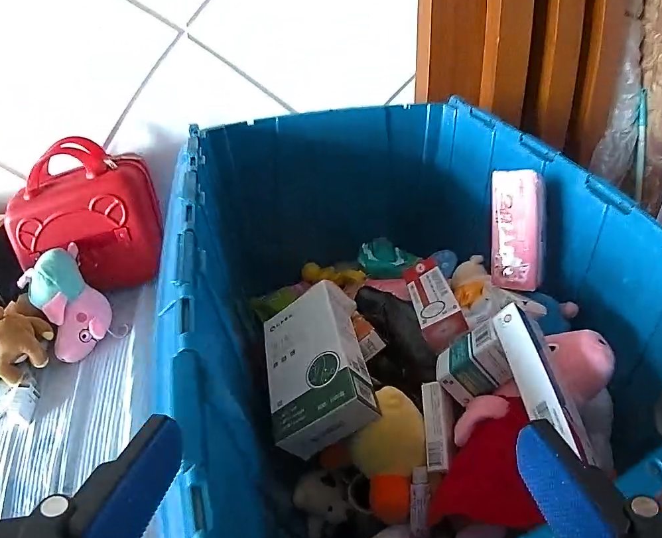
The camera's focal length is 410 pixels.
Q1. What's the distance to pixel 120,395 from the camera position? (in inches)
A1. 20.4 inches

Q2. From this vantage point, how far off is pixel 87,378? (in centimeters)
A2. 54.0 centimeters

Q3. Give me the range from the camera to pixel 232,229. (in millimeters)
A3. 565 millimeters

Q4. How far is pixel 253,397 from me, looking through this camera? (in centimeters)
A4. 29.0 centimeters

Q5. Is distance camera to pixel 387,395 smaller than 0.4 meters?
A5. yes

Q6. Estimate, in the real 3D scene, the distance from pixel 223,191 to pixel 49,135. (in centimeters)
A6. 45.4 centimeters

